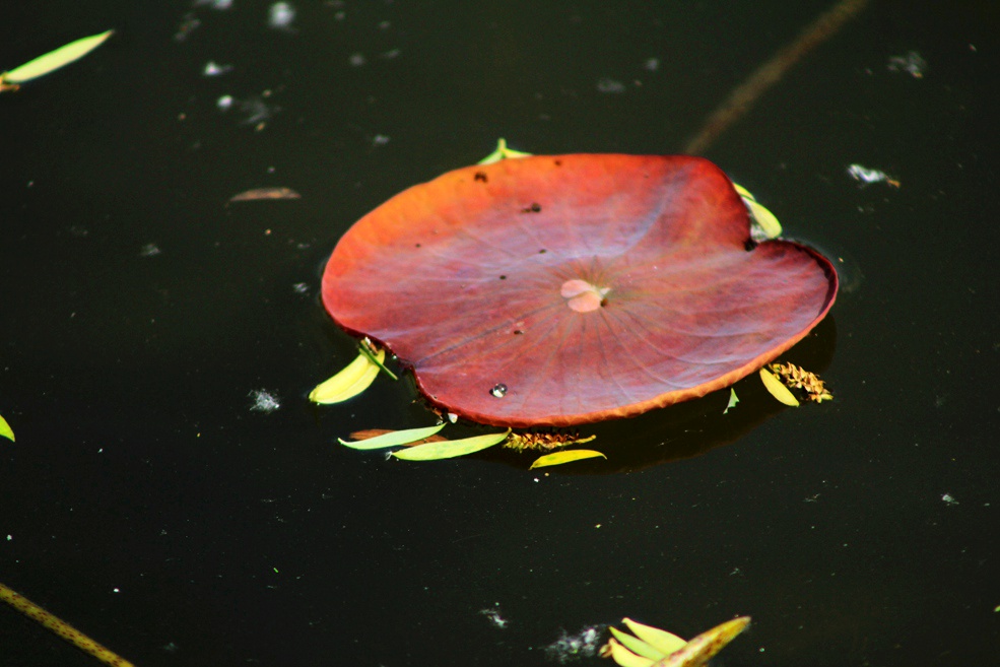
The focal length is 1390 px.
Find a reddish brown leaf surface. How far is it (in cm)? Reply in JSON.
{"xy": [574, 288], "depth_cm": 46.2}
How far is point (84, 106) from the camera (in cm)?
57.6
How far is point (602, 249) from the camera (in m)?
0.479
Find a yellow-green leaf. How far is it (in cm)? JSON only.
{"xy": [450, 448], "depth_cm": 43.8}
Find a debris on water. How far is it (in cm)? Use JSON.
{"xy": [266, 194], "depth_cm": 53.2}
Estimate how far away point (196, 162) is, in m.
0.548
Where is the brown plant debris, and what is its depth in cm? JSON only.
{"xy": [544, 440], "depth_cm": 43.9}
